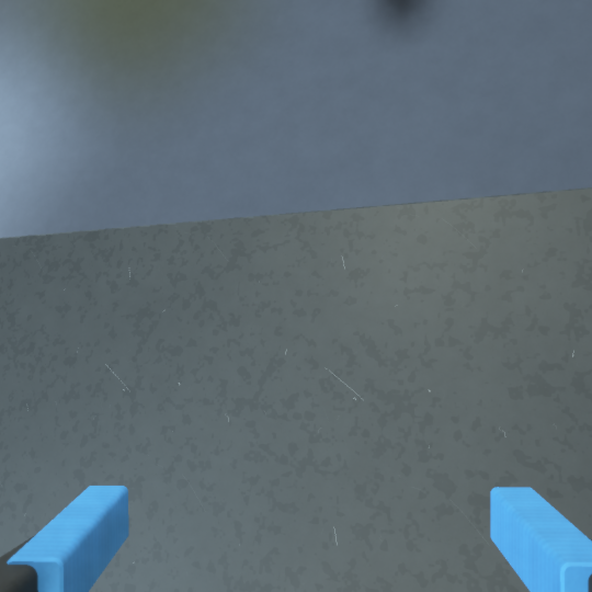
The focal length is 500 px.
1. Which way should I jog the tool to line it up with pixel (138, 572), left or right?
From what I can see, left.
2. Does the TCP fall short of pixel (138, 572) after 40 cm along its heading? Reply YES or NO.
NO
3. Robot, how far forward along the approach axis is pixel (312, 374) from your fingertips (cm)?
Still 23.4 cm.
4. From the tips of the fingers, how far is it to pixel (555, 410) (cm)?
24.2 cm in a straight line.
